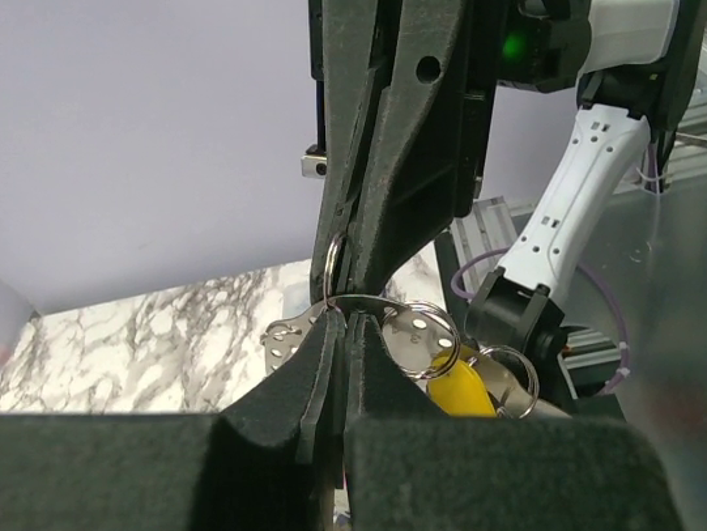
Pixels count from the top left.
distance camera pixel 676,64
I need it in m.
0.434 m

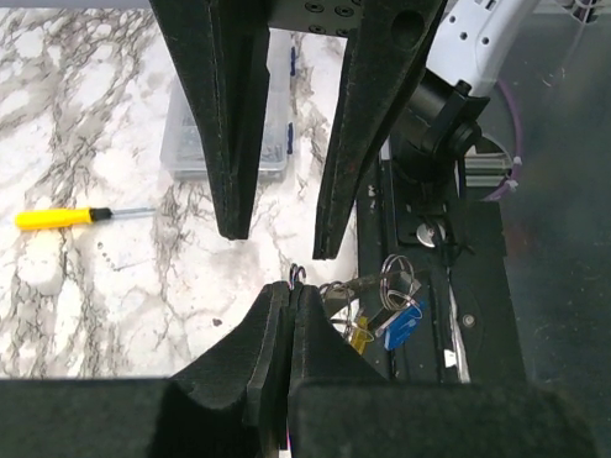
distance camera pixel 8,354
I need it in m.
0.462 m

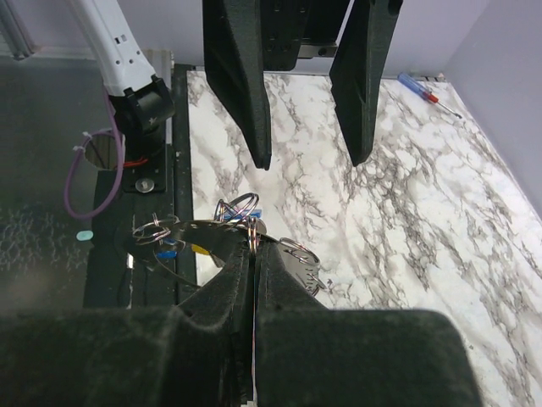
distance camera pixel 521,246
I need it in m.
0.645 m

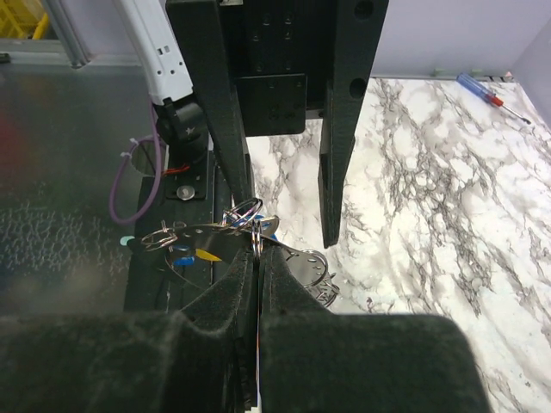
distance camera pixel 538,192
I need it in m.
0.651 m

